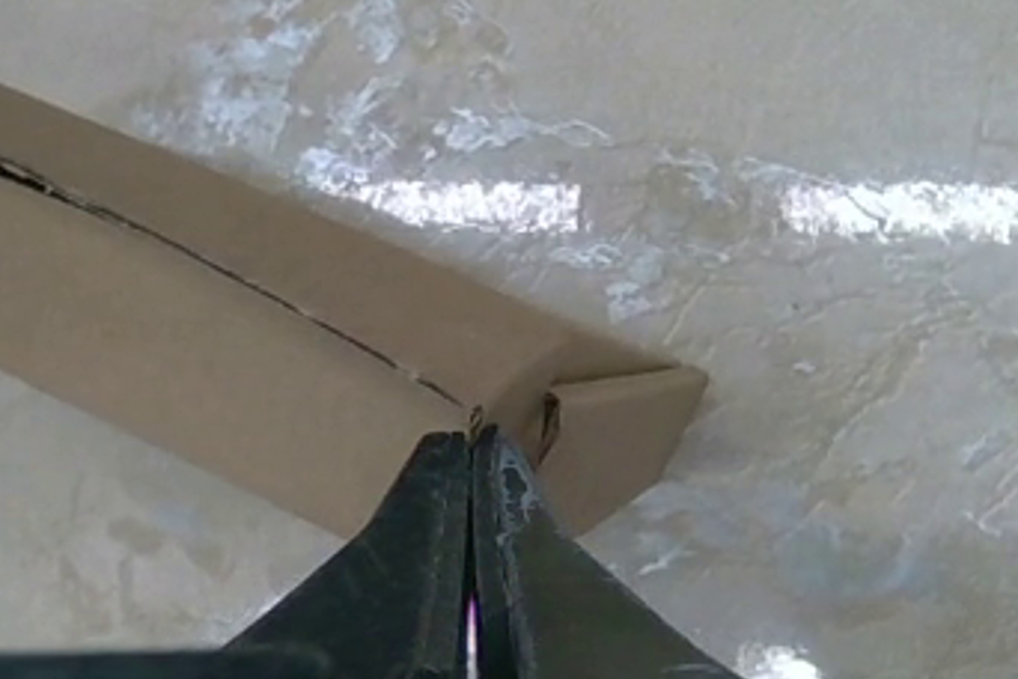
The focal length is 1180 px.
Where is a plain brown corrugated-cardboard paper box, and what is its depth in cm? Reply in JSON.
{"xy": [236, 326], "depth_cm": 17.3}
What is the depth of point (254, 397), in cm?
17.3
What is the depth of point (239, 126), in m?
0.33
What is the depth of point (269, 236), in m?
0.18
